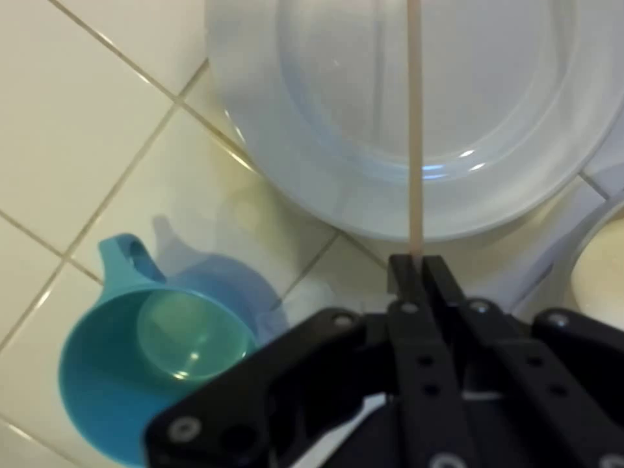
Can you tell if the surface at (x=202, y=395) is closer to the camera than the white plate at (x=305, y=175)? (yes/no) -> Yes.
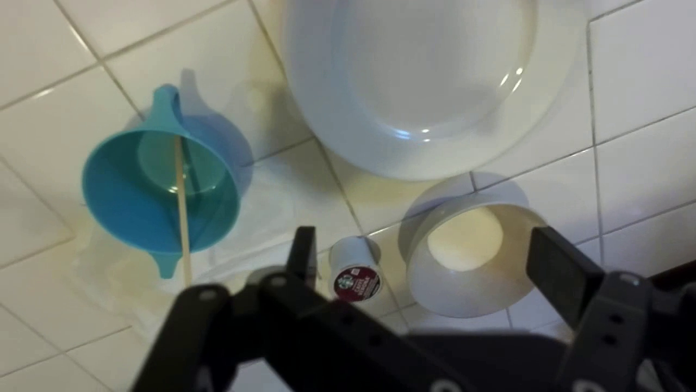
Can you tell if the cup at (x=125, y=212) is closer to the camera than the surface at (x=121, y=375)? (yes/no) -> Yes.
